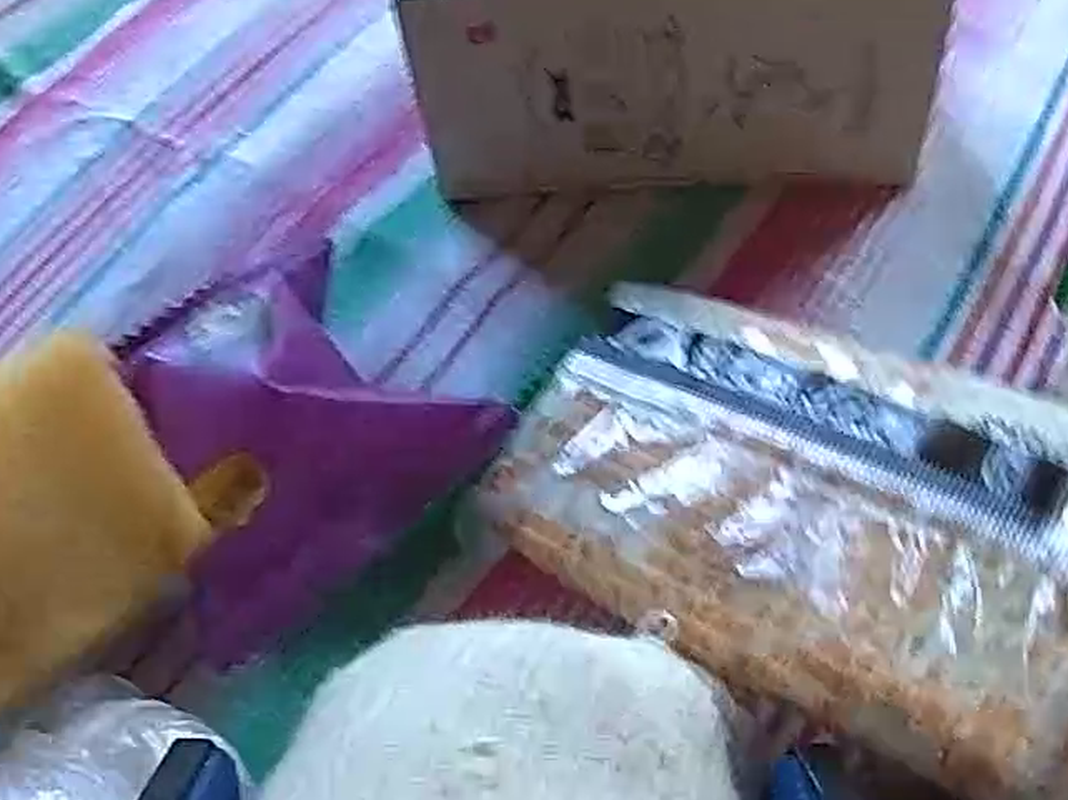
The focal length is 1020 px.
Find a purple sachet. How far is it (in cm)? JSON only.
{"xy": [240, 378], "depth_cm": 14.1}
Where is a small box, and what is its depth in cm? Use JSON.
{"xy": [609, 17], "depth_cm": 15.6}
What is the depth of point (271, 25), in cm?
23.3
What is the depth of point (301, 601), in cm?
14.7
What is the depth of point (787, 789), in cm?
10.3
